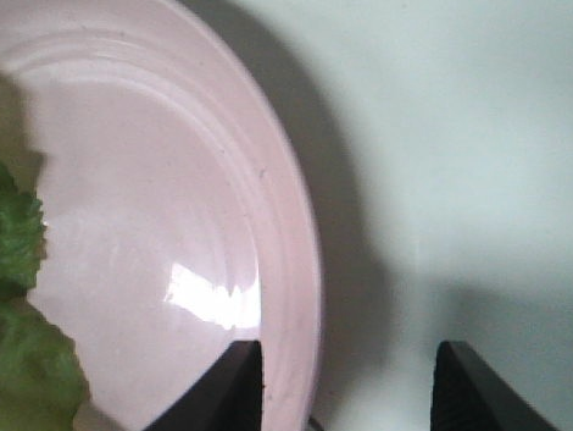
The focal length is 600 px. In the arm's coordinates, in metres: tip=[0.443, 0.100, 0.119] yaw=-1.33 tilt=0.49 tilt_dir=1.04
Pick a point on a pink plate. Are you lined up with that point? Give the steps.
Pink plate: at (98, 86)
Going straight down, the gripper lands at: (410, 337)
Gap right in the picture ≈ -0.108 m
Gap up in the picture ≈ 0.074 m
Picture right, in the arm's axes = (cos(yaw), sin(yaw)) = (cos(-1.33), sin(-1.33)) = (0.238, -0.971)
Picture up, in the arm's axes = (-sin(yaw), cos(yaw)) = (0.971, 0.238)
Move = gap right × picture right + gap up × picture up = -0.108 × (0.238, -0.971) + 0.074 × (0.971, 0.238) = (0.046, 0.122) m
Goal = tip + move = (0.443, 0.100) + (0.046, 0.122) = (0.489, 0.222) m
Distance to move = √(0.046² + 0.122²) = 0.130 m
Lined up (within 0.02 m)? 0.130 ≥ 0.02, so no
